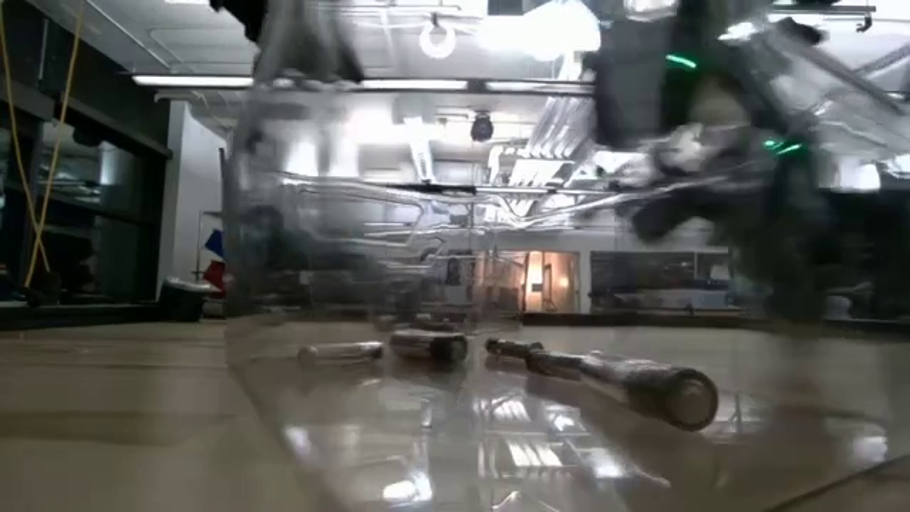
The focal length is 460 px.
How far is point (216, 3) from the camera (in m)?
0.449
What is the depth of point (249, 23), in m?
0.444
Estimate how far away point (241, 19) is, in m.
0.447
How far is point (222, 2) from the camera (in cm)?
44.1
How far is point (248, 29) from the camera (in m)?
0.453
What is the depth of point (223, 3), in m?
0.442
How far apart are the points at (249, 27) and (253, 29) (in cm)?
0.4
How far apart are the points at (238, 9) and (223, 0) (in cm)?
1.6
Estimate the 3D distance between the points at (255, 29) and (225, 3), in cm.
3.2
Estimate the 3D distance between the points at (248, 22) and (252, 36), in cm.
1.8
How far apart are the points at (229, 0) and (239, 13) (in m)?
0.013
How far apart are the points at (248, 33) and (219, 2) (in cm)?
3.4
